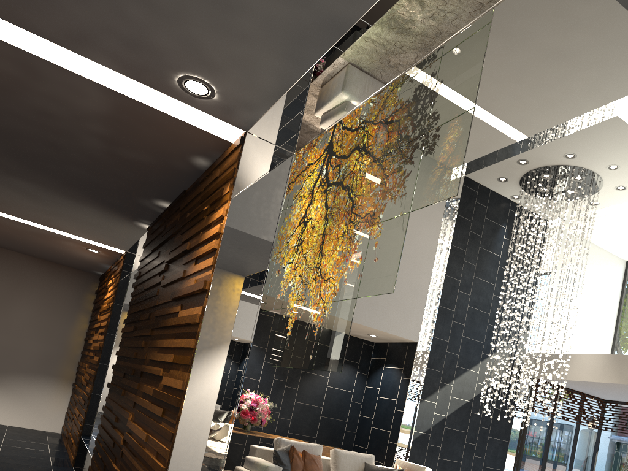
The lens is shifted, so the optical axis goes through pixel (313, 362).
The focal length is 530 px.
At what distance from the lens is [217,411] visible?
2.94 meters

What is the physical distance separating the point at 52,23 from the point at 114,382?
3.32m

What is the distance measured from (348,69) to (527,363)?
7277 millimetres

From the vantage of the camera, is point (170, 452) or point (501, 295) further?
point (501, 295)

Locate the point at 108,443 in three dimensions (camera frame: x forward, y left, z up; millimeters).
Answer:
(4628, 1801, -705)

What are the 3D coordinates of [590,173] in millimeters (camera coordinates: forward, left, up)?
(8474, -4428, 3034)

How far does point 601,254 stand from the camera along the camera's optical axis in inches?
445

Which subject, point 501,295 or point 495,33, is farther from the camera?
point 501,295

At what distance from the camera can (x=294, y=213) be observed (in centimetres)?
540

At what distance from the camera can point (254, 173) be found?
300 centimetres

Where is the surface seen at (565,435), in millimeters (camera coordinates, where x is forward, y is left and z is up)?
(10935, -5206, -1501)

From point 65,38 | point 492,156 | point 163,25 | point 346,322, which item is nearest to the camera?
point 163,25

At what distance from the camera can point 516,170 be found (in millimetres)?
8902

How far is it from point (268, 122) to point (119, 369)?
9.51 feet

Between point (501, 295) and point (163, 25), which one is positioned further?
point (501, 295)

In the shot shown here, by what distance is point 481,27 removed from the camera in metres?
3.34

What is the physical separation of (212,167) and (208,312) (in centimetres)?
111

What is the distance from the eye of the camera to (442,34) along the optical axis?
1.93 m

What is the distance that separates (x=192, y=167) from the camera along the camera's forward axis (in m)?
3.63

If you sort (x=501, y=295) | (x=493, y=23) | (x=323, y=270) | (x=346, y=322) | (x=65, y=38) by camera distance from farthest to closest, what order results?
1. (x=501, y=295)
2. (x=493, y=23)
3. (x=323, y=270)
4. (x=346, y=322)
5. (x=65, y=38)

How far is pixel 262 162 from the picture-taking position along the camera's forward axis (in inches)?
119

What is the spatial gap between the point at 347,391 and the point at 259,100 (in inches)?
299

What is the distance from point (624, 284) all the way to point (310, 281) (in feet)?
32.2
